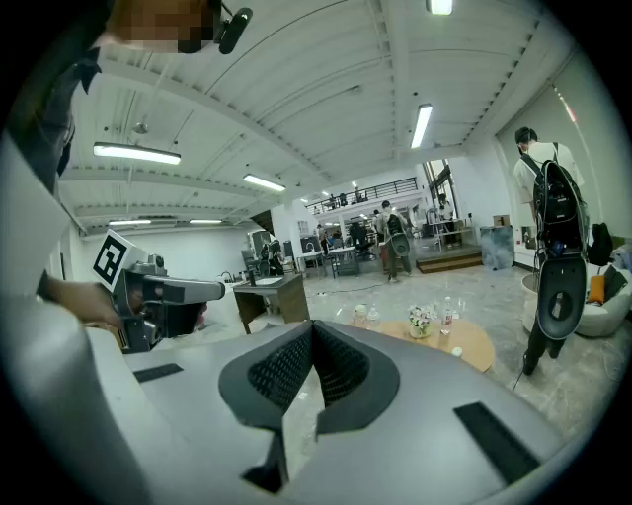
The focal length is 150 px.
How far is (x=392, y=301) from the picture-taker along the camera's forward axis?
2102mm

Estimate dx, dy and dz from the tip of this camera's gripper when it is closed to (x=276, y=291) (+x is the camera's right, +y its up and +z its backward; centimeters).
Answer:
(-37.3, -35.6, -131.8)

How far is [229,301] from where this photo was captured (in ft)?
7.374

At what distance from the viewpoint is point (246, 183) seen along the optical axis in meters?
3.379

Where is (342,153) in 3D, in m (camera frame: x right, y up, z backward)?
(0.573, 2.085, -2.861)

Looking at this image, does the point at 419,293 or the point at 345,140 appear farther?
the point at 345,140

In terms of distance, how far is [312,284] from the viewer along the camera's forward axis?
3955 mm

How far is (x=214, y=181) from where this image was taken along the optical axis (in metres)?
2.827

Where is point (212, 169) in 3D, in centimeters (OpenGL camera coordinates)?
(-200.2, 158.5, -237.2)

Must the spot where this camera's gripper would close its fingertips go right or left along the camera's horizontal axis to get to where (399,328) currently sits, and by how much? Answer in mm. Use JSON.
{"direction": "right", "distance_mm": 563}

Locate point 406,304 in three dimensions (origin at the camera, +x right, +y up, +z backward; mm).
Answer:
(1312, -783, -1900)

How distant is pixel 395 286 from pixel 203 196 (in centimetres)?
507.5

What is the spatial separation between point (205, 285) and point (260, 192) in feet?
14.684

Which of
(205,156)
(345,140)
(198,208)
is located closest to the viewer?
(205,156)

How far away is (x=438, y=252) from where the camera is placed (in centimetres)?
327.5

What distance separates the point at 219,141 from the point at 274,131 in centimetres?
86.2

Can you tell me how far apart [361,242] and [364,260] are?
608 mm

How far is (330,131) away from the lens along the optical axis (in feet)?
6.982

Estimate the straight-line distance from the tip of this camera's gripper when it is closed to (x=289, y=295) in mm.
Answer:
1551

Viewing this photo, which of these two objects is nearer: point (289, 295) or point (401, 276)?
point (289, 295)

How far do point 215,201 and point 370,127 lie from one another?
4.372 metres

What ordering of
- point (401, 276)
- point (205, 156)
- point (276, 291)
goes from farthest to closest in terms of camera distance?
1. point (401, 276)
2. point (205, 156)
3. point (276, 291)

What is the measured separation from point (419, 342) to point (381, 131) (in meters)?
3.171

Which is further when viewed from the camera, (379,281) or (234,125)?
(379,281)

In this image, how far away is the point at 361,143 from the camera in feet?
8.367

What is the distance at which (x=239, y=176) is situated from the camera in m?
2.940

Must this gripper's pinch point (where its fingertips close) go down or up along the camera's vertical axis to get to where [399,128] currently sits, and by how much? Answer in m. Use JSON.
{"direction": "up", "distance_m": 2.214}
